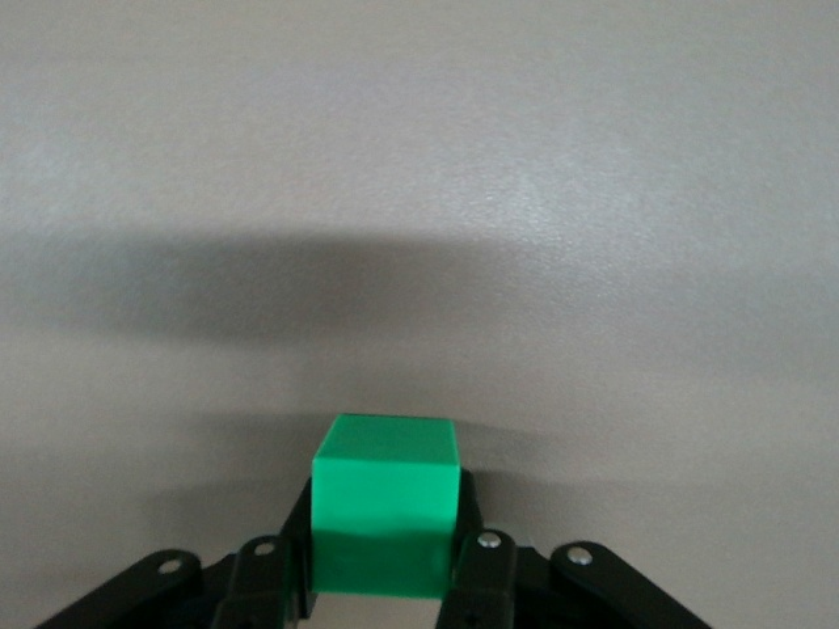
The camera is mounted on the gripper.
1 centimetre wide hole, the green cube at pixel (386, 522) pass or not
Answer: No
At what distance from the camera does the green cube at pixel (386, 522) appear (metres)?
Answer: 0.120
